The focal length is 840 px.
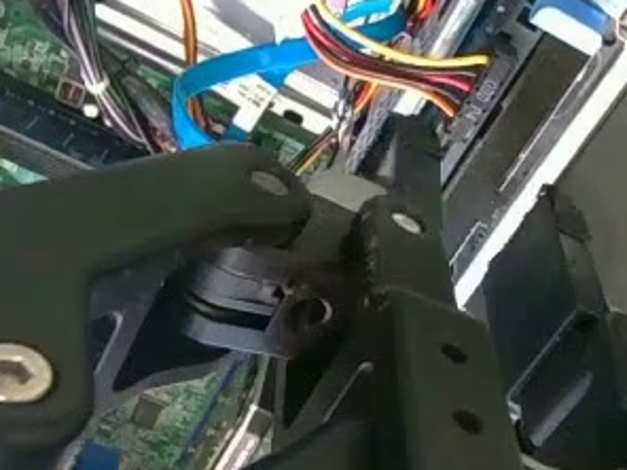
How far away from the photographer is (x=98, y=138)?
365 mm

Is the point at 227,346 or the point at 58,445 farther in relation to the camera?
the point at 227,346

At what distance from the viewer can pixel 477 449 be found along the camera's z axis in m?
0.076

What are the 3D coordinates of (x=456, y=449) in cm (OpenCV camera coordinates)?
(1.3, 1.9, 7.5)

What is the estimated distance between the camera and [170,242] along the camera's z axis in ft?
0.303

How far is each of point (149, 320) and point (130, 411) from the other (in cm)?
37.8

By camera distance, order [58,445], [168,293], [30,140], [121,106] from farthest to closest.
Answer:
[30,140] > [121,106] > [168,293] > [58,445]

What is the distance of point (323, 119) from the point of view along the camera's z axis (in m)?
0.367

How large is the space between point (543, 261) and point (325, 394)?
0.053 metres

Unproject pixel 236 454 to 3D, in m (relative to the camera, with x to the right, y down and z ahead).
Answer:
(-0.033, 0.095, 0.370)

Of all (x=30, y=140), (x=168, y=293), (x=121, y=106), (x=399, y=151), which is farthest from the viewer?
(x=30, y=140)

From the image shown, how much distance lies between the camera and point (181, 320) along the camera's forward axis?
104 millimetres

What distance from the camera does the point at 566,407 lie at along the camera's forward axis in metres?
0.120

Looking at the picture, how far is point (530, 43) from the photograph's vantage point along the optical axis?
0.631ft

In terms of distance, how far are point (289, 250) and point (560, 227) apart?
53 millimetres

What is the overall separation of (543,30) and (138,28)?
0.212m

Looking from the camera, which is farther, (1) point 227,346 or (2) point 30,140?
(2) point 30,140

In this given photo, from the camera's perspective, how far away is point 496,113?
20.4cm

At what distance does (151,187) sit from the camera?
99mm

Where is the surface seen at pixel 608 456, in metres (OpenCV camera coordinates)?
(0.036, 0.027, 0.099)

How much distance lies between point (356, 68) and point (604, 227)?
0.142 metres

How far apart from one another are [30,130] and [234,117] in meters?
0.090

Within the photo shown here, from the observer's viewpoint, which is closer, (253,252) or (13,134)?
(253,252)
